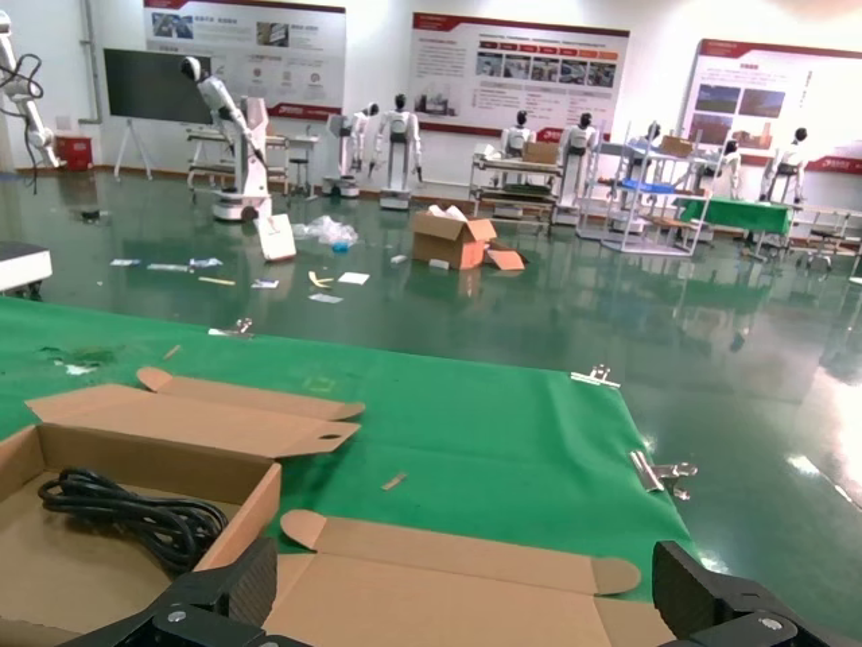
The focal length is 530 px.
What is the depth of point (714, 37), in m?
5.810
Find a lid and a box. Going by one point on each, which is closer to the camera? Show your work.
Lid: pixel (156, 380), depth ≈ 68.1 cm
Box: pixel (379, 585), depth ≈ 40.2 cm
Comparison: 40.2 < 68.1
Closer to the camera: box
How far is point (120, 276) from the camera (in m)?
3.468
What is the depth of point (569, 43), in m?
5.975
